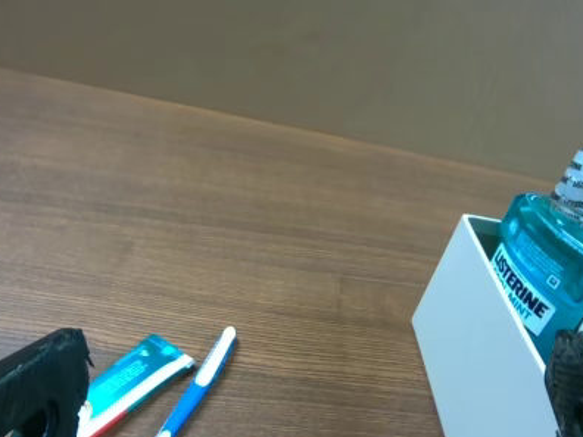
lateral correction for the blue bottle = right
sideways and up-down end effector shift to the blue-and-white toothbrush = 6 centimetres left and 14 centimetres down
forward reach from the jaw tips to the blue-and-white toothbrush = 13 centimetres
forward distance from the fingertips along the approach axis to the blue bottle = 14 centimetres
